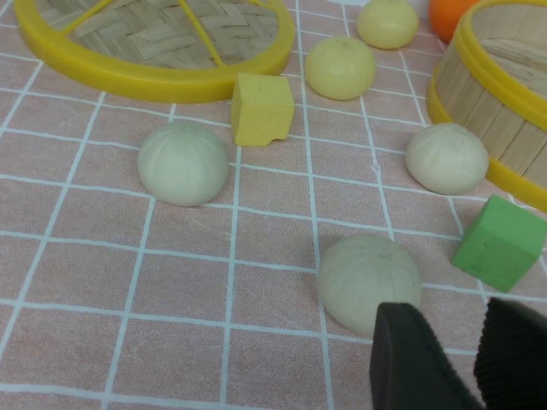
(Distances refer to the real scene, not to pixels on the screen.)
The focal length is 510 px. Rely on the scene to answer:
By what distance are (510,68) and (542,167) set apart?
0.464ft

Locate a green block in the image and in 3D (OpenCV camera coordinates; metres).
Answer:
[503, 242], at (0.127, 0.021, 0.292)

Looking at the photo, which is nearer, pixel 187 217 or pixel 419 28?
pixel 187 217

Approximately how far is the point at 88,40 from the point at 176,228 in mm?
169

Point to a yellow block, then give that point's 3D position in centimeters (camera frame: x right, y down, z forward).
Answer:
(262, 111), at (-0.7, -6.1, 33.3)

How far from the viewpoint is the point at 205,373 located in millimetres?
233

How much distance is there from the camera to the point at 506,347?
10.8 cm

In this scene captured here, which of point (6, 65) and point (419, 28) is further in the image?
point (419, 28)

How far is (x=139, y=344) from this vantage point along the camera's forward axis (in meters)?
0.235

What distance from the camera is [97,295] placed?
9.77 inches

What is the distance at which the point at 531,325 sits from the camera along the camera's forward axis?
0.345 ft

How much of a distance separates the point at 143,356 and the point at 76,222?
0.088 metres

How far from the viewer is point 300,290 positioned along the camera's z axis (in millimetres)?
278

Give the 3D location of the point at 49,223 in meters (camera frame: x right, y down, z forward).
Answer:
(-0.120, 0.010, 0.272)

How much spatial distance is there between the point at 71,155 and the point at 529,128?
0.295 meters

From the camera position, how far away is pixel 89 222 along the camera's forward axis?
0.913 feet

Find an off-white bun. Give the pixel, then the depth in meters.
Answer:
(368, 282), 0.253 meters

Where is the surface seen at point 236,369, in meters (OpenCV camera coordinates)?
(-0.017, 0.076, 0.238)

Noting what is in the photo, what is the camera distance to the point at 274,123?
34.3 centimetres

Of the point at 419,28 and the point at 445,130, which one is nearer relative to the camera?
the point at 445,130
